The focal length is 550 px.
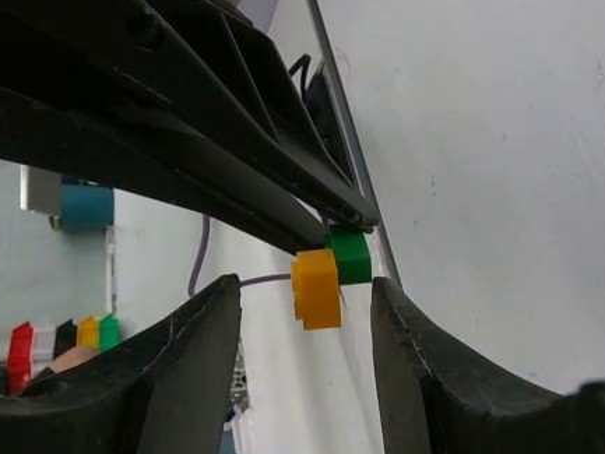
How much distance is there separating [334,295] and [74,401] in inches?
3.10

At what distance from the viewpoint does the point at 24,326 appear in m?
2.217

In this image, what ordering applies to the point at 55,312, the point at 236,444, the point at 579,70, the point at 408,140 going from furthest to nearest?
1. the point at 55,312
2. the point at 236,444
3. the point at 408,140
4. the point at 579,70

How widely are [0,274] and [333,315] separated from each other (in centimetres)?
273.2

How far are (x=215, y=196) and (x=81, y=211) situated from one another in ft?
8.943

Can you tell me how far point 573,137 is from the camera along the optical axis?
0.980 feet

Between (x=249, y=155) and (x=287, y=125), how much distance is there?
3.4cm

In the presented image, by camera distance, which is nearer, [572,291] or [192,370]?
[192,370]

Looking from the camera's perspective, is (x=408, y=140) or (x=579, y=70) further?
(x=408, y=140)

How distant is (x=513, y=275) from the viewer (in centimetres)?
34.3

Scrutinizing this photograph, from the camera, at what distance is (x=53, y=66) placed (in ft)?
0.477

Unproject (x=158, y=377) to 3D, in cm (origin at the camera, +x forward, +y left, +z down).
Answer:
(8.0, 2.1, 2.2)

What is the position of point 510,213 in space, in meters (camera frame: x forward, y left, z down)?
(0.345, -0.133, -0.009)

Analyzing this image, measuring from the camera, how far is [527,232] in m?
0.331

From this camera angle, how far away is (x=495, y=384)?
0.076 m

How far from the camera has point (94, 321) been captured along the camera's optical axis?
229.9 cm

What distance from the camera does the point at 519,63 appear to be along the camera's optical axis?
33.9 cm

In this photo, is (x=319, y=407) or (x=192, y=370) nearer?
(x=192, y=370)

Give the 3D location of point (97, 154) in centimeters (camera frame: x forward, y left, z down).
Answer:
(14.2, 5.3, -1.9)

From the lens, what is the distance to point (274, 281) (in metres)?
0.807

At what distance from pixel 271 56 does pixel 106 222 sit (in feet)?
8.936

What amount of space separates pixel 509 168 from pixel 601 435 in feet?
1.107

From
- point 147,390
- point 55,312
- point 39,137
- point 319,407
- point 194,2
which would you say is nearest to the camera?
point 147,390
